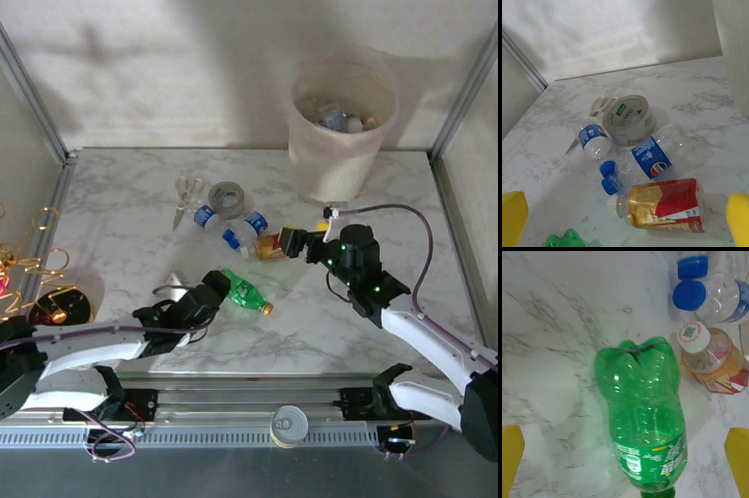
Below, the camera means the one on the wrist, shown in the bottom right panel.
Projected onto the approach axis, the distance from the fingertips to the green bottle located at x=645, y=421 comes to 3.4 centimeters.
The left/right gap between the gripper fingers and the green bottle located at x=645, y=421 measures 1.5 centimeters right.
